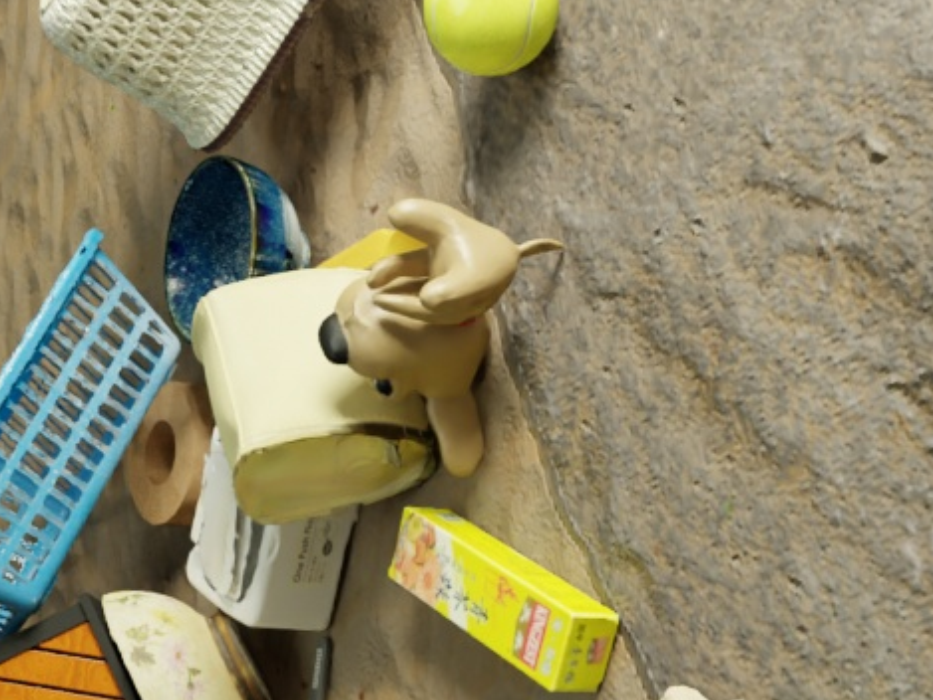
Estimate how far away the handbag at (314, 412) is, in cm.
97.5
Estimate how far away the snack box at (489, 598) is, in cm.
89.3
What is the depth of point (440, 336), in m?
0.85
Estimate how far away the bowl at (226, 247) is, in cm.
109.1
